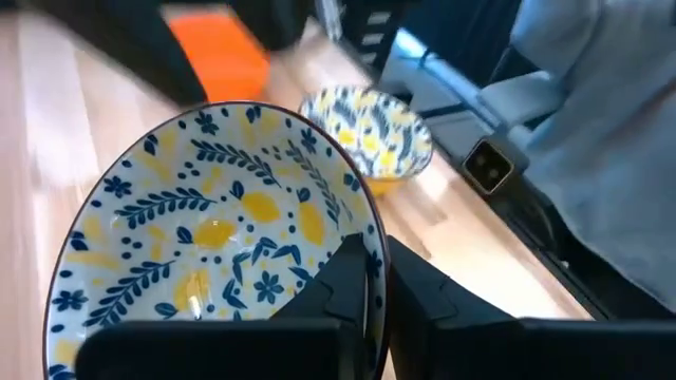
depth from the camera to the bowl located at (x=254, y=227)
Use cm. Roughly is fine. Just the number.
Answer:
15
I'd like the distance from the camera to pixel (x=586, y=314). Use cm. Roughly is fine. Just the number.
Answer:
29
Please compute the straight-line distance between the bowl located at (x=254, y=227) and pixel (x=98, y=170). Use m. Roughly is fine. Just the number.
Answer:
0.21
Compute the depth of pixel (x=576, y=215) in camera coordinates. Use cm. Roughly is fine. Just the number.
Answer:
68
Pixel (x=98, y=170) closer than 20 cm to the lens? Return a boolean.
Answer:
false
